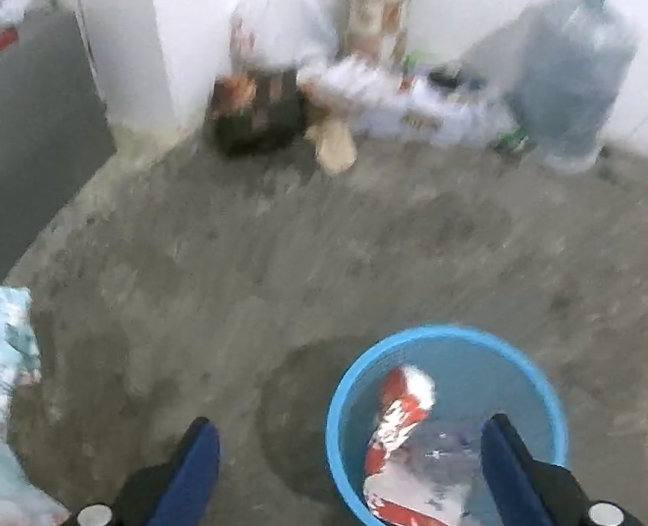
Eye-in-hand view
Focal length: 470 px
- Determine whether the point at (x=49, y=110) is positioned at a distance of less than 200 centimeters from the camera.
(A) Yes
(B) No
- (A) Yes
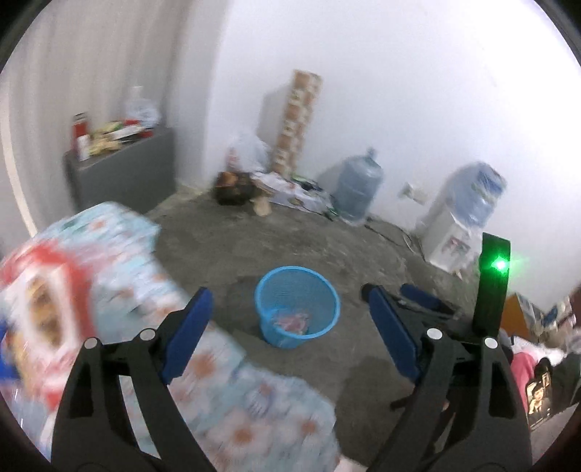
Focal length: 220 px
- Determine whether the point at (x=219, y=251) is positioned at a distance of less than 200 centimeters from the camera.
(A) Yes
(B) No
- (A) Yes
